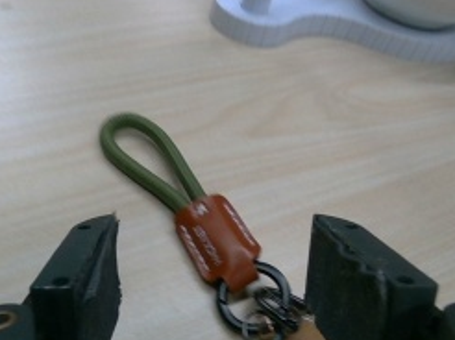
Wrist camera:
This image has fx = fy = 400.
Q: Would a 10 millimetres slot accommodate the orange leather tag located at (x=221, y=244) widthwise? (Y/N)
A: N
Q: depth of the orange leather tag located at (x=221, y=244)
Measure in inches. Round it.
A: approx. 6 inches
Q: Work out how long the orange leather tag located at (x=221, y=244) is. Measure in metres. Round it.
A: approx. 0.04 metres
